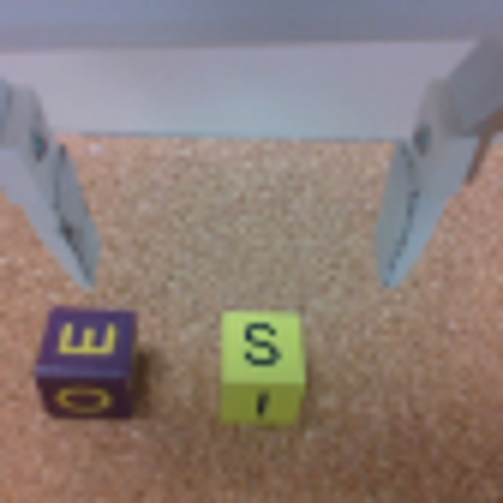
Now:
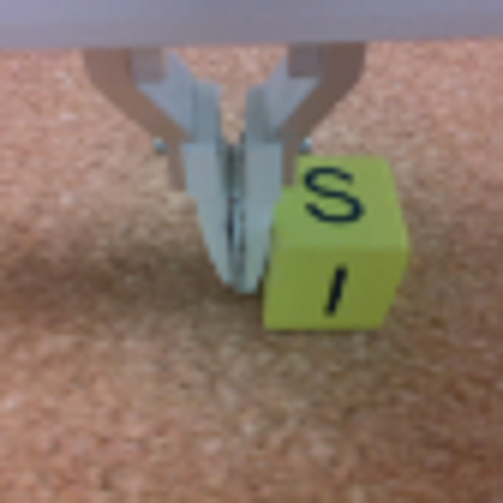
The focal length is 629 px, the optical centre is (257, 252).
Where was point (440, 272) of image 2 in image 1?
out of view
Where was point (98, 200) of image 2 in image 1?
[335, 309]
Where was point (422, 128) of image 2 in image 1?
out of view
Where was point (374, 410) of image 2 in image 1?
out of view
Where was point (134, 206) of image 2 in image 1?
[358, 316]
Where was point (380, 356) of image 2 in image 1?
out of view
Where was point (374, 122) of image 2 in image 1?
out of view
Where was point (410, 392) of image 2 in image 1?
out of view
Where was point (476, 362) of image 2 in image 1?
out of view
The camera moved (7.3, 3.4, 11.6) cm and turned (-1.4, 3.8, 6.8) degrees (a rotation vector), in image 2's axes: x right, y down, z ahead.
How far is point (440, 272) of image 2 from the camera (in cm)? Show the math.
In image 1: out of view, so can't triangulate
Estimated depth ~ 19.3 cm
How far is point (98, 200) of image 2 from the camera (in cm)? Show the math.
In image 1: (335, 309)
Lens distortion: small
Without the rotation = (335, 309) rotated by (1.4, -3.8, -6.8) degrees = (298, 286)
Shift in x = 298 - 98 = 200 px
Pixels from centre = 298 - 257 = 41 px
Depth = (focal length * move right - pixels from centre * move ahead) / shift = (629 * 7.3 - 41 * 11.6) / 200 = (4591.7 - 475.6) / 200 = 4116.1 / 200 = 20.6 cm
